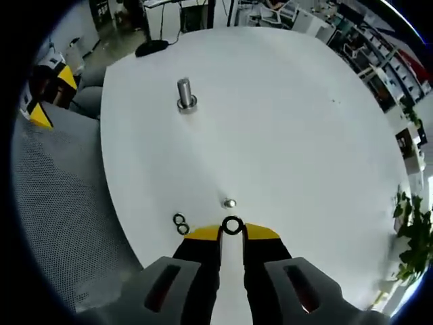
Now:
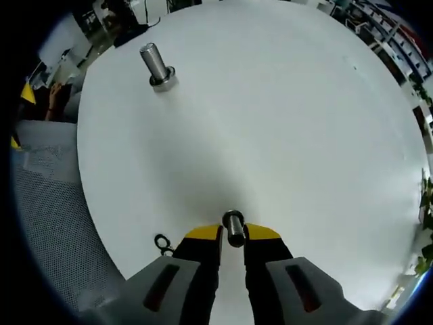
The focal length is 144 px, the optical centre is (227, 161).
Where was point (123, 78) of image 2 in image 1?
[149, 92]
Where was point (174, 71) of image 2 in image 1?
[196, 100]
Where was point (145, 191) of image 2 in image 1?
[170, 182]
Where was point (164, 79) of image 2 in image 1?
[188, 105]
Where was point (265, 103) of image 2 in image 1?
[255, 132]
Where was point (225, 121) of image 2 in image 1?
[229, 142]
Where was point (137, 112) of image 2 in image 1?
[165, 125]
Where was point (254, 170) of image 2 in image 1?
[245, 174]
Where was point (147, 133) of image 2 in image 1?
[174, 142]
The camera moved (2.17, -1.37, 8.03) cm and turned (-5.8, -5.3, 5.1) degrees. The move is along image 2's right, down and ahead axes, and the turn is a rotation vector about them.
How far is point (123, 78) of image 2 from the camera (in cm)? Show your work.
Match in image 1: (149, 92)
Lens distortion: too large to triangulate
Depth ≈ 16.5 cm
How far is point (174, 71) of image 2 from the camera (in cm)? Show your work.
Match in image 1: (196, 100)
Lens distortion: too large to triangulate
Depth ≈ 14.0 cm
